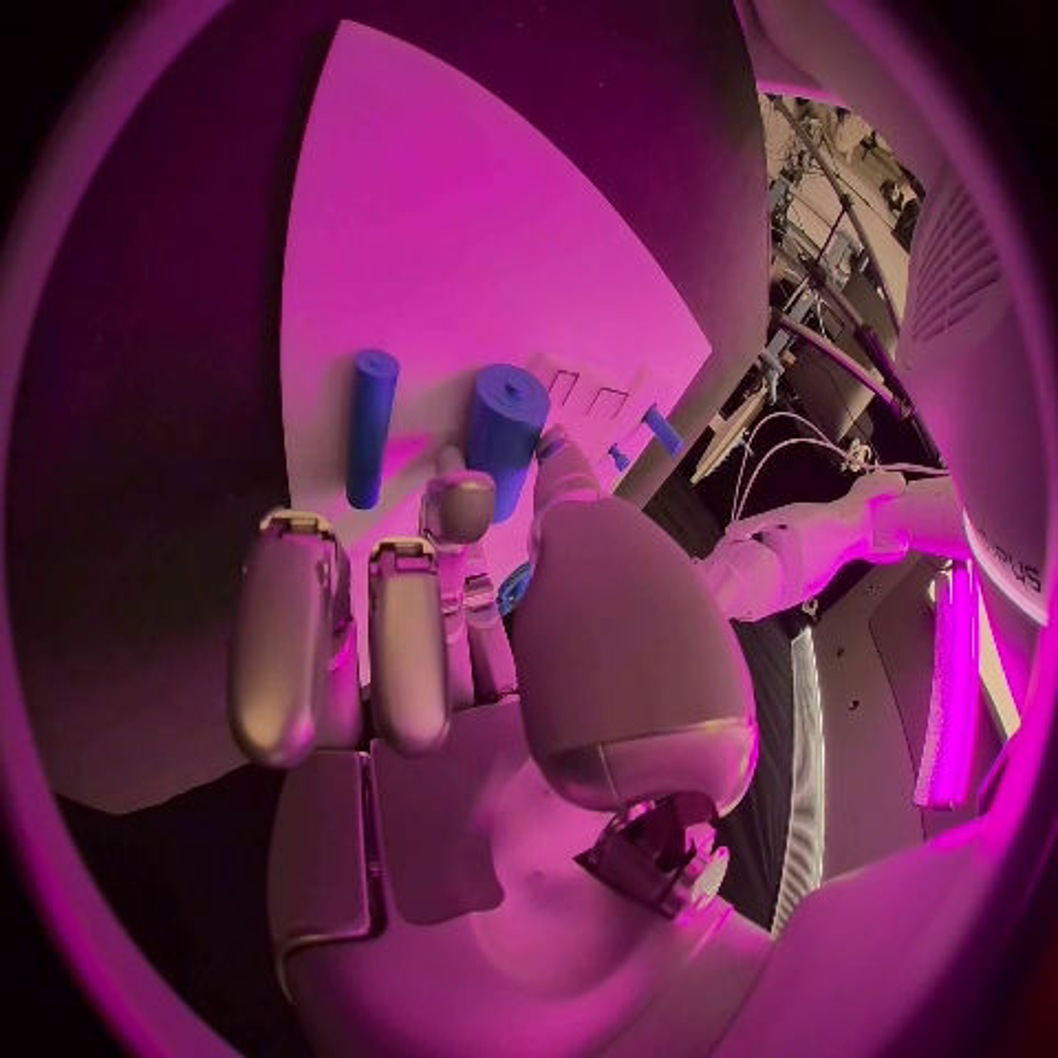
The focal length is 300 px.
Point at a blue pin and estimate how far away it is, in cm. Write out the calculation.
Position in the image: (371, 426)
Endpoints: (365, 510), (377, 352)
Size in pixels = √((377 - 365)² + (510 - 352)²) = 158 px
Real size ≈ 5.0 cm
Distance = focal length × real size / size in pixels = 300 × 5.0 / 158 = 9.5 cm
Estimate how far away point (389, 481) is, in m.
0.13
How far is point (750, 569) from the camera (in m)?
0.31
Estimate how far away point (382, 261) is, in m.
0.07
